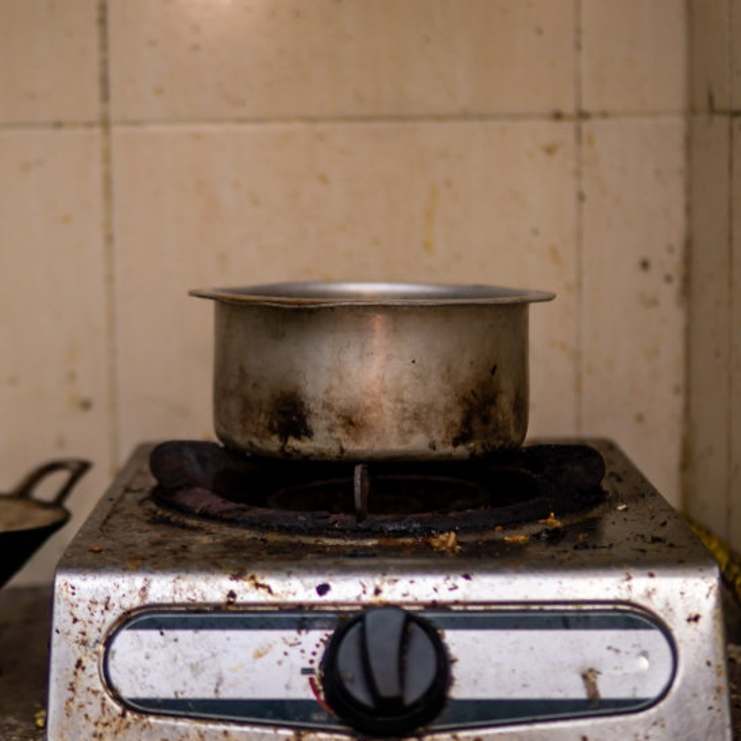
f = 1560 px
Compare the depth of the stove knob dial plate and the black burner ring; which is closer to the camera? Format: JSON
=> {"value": "stove knob dial plate"}
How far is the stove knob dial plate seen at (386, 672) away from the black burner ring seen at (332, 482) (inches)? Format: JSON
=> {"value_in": 8.3}
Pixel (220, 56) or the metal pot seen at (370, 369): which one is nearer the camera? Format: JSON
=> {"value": "metal pot seen at (370, 369)"}
